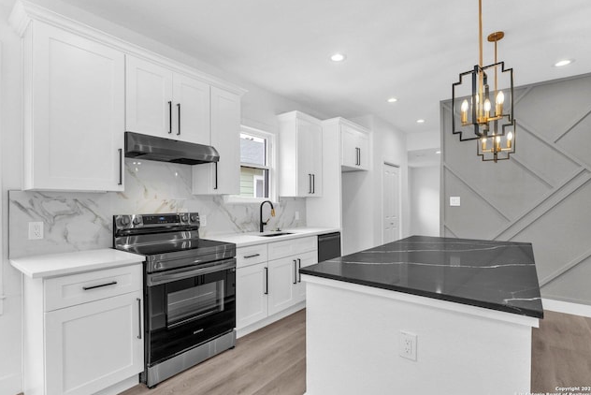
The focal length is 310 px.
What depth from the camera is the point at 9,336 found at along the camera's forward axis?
201 cm

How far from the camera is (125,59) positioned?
90.9 inches

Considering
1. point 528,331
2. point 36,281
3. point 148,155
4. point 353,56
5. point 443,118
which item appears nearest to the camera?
point 528,331

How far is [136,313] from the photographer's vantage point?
208cm

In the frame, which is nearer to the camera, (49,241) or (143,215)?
(49,241)

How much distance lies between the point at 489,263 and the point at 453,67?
2.42 metres

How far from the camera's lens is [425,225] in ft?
32.4

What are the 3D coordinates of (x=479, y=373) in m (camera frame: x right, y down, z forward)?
(0.72, 0.69, 1.23)

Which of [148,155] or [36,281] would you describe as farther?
[148,155]

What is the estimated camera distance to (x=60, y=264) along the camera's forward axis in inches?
72.6

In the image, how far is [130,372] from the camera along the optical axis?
2038 mm

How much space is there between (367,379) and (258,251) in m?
1.66

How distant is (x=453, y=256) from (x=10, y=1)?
3.31 m

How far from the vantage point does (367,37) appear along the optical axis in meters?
2.73

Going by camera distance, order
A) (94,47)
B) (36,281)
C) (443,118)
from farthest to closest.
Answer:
(443,118) > (94,47) > (36,281)

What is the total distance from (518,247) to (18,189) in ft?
11.8

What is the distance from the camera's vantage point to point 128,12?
7.84 ft

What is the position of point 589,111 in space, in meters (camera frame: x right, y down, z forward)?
(3.38, -0.98, 3.61)

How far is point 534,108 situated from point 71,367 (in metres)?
5.19

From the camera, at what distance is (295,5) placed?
7.53ft

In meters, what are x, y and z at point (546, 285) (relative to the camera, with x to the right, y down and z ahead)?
(3.04, 1.06, 3.81)

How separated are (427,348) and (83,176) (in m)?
2.26

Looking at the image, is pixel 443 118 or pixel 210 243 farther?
pixel 443 118
